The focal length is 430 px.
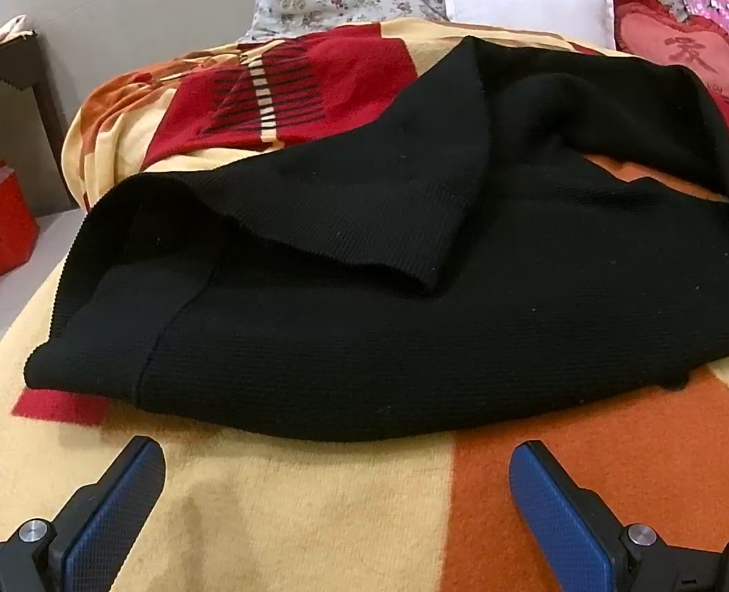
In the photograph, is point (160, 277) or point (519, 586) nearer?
point (519, 586)

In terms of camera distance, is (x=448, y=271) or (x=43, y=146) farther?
(x=43, y=146)

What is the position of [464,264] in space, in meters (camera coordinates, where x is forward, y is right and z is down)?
(0.167, 0.040, -0.013)

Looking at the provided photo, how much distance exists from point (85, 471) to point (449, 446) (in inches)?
4.90

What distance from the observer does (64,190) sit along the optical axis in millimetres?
1397

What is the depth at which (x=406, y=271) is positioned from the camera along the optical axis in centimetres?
15.1

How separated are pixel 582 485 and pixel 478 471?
0.112ft

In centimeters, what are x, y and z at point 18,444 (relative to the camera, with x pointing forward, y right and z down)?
(12.2, -13.9, 5.7)

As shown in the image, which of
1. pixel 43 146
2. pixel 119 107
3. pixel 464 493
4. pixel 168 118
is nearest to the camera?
pixel 464 493

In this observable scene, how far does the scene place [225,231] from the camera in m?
0.175

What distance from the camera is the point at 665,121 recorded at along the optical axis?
0.246 metres

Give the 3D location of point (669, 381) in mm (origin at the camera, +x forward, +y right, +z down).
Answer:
(132, 119, 30)

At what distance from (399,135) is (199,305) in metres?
0.147

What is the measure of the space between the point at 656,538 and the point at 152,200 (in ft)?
0.660

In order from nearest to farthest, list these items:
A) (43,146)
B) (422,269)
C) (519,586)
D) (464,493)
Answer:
1. (519,586)
2. (464,493)
3. (422,269)
4. (43,146)

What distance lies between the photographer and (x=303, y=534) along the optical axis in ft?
0.339

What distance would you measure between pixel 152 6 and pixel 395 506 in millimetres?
1542

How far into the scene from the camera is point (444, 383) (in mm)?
125

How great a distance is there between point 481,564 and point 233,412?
84 mm

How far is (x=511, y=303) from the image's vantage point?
149mm

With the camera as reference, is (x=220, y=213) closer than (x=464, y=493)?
No

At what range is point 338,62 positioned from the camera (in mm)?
318

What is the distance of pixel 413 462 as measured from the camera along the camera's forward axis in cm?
11.9
